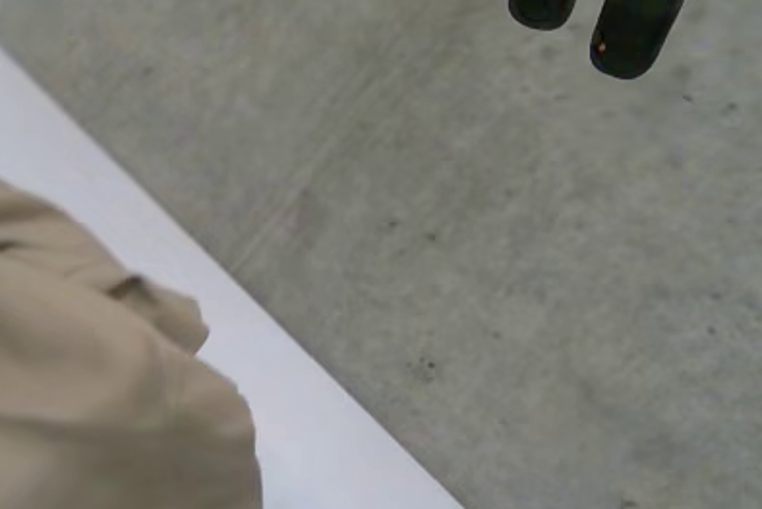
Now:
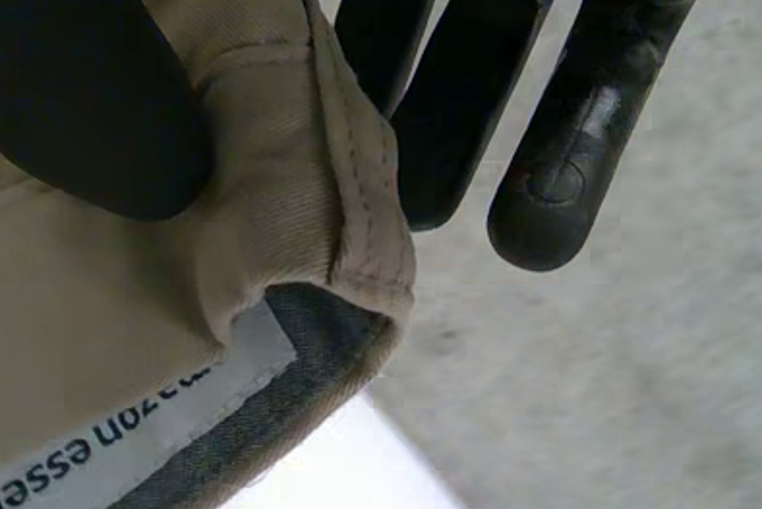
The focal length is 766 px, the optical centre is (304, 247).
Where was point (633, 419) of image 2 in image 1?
[580, 421]
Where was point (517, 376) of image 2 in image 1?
[488, 394]
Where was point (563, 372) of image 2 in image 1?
[523, 388]
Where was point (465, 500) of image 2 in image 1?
[458, 494]
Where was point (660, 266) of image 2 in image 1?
[588, 299]
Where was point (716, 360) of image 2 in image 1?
[639, 370]
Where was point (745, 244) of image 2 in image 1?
[652, 277]
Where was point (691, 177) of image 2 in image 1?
[604, 227]
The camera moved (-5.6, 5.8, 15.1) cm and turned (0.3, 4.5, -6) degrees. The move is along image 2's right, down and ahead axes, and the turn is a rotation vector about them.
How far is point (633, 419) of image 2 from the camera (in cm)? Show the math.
Match in image 1: (580, 421)
Lens distortion: small
Without the rotation = (580, 421) rotated by (-0.3, -4.5, 6) degrees = (495, 445)
Shift in x = 495 - 633 = -138 px
Pixels from centre = 495 - 304 = 191 px
Depth = (focal length * move right - pixels from centre * move ahead) / shift = (766 * (-5.6) - 191 * 15.1) / (-138) = (-4289.6 - 2884.1) / (-138) = -7173.7 / (-138) = 52.0 cm
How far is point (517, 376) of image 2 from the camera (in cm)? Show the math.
Match in image 1: (488, 394)
Lens distortion: small
Without the rotation = (488, 394) rotated by (-0.3, -4.5, 6) degrees = (409, 411)
Shift in x = 409 - 517 = -108 px
Pixels from centre = 409 - 304 = 105 px
Depth = (focal length * move right - pixels from centre * move ahead) / shift = (766 * (-5.6) - 105 * 15.1) / (-108) = (-4289.6 - 1585.5) / (-108) = -5875.1 / (-108) = 54.4 cm
